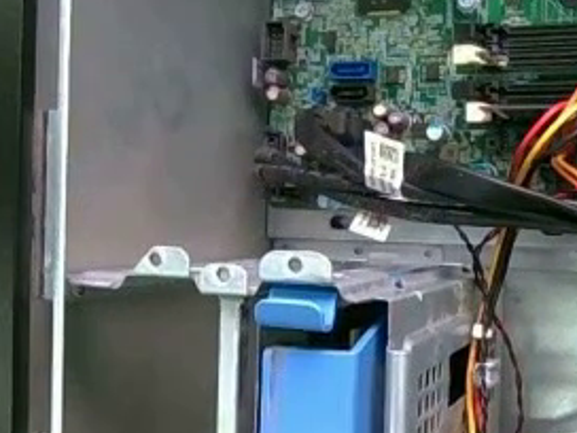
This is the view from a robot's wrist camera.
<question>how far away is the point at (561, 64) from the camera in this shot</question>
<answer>Around 11.5 in</answer>
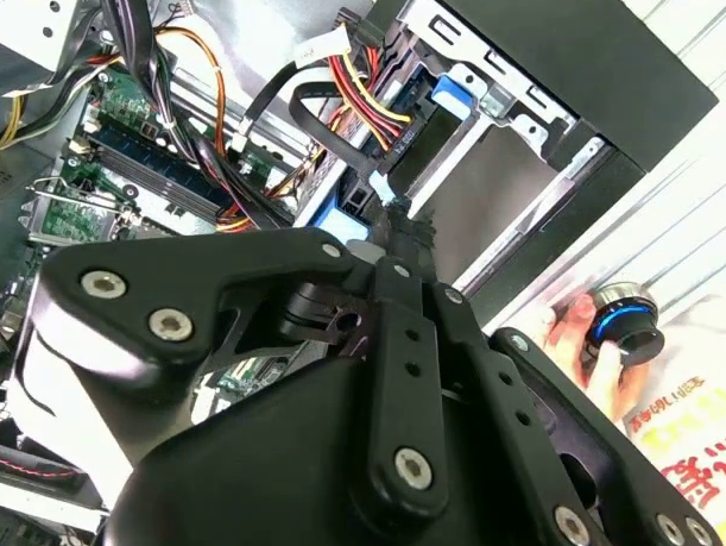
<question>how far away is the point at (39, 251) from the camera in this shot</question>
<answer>Around 15.3 in</answer>
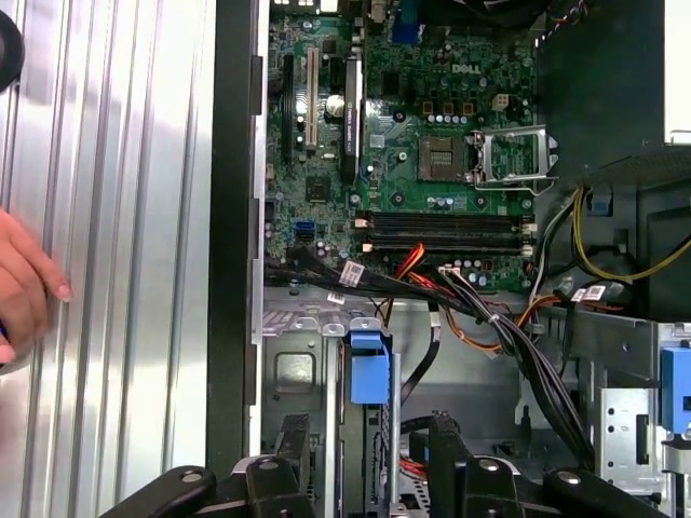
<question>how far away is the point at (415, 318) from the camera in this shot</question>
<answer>Around 15.6 in</answer>
